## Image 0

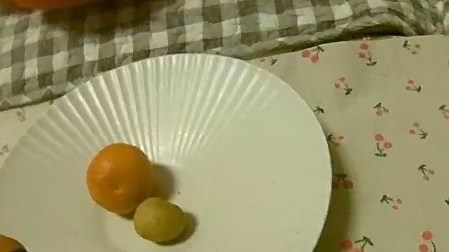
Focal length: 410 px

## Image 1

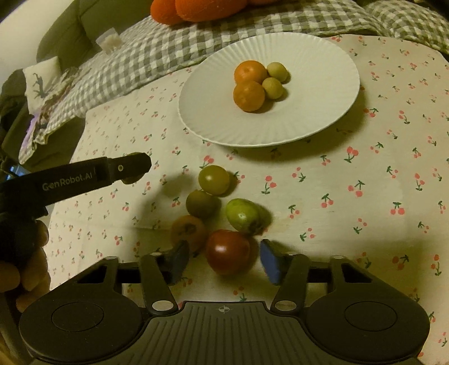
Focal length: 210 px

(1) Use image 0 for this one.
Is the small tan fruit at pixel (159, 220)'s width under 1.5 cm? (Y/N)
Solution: N
